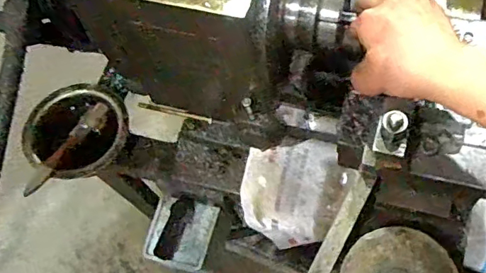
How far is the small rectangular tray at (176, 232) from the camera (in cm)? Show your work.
Endpoints: (142, 254), (212, 271)
Physical span ≈ 10.2 cm
Span in pixels = √((212 − 142)² + (271 − 254)²) = 72 px
Focal length ≈ 490 px
Distance from the camera = focal length × physical span / span in pixels = 490 × 10.2 / 72 = 69.4 cm
